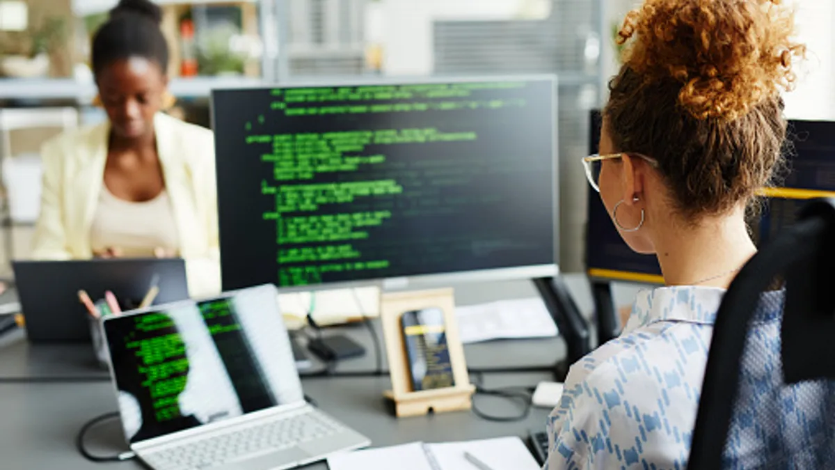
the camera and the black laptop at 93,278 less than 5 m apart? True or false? True.
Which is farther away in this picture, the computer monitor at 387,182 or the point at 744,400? The computer monitor at 387,182.
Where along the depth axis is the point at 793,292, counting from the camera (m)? Roughly 1.38 m.
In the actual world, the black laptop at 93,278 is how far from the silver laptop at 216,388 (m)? Roughly 0.41 m.
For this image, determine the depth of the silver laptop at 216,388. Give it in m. Roughly 2.06 m.
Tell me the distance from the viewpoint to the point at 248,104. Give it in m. Roughly 2.14 m.
